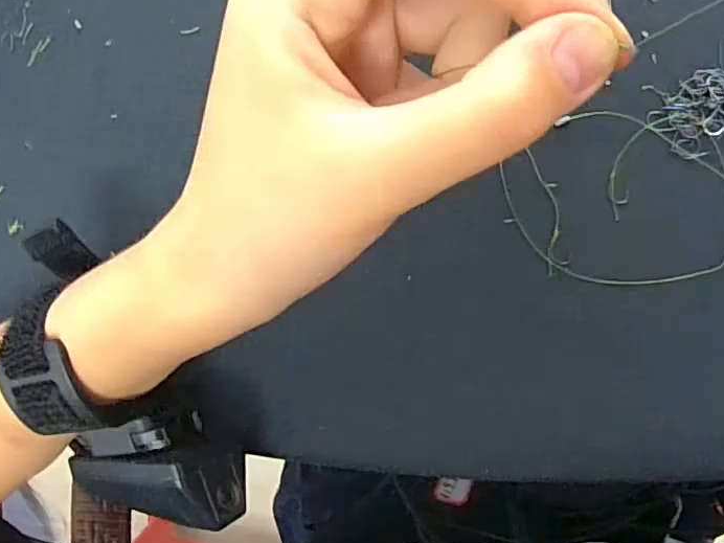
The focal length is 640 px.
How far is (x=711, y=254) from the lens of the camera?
0.202 metres

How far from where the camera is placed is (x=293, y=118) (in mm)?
121

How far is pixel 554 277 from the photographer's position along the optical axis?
0.212m

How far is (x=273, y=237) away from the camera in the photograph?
0.432ft

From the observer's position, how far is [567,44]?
105 millimetres

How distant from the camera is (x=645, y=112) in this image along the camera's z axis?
0.685ft

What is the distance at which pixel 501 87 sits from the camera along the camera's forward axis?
10.8 centimetres

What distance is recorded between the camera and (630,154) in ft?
0.687

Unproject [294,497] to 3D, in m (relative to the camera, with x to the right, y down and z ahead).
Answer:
(-0.057, 0.183, 0.497)

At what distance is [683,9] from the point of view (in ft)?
0.671
